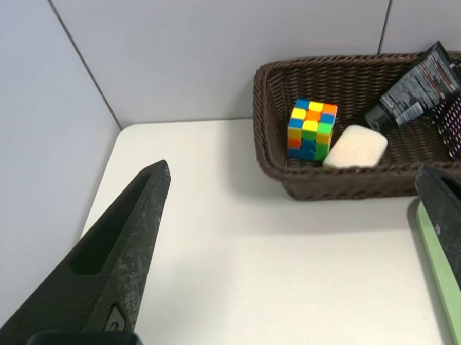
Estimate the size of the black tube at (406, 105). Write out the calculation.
Real size ≈ 12.4 cm
Edge pixels: (379, 131), (452, 63)
Size in the image = sqrt((452 - 379)^2 + (131 - 63)^2) = 100 px
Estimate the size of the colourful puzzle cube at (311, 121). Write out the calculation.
Real size ≈ 7.7 cm
Edge pixels: (305, 158), (315, 101)
Size in the image = sqrt((315 - 305)^2 + (158 - 101)^2) = 58 px
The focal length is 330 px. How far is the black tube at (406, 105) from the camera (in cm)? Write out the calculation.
Distance = focal length * real size / size in the image = 330 * 12.4 / 100 = 40.9 cm
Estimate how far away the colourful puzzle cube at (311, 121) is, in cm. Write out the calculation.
Distance = focal length * real size / size in the image = 330 * 7.7 / 58 = 43.8 cm
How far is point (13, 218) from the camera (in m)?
0.322
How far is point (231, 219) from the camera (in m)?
0.426
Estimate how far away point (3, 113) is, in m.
0.314
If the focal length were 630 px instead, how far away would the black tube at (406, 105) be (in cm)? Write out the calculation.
Distance = focal length * real size / size in the image = 630 * 12.4 / 100 = 78.1 cm
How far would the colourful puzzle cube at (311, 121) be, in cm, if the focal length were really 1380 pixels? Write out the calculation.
Distance = focal length * real size / size in the image = 1380 * 7.7 / 58 = 183.2 cm
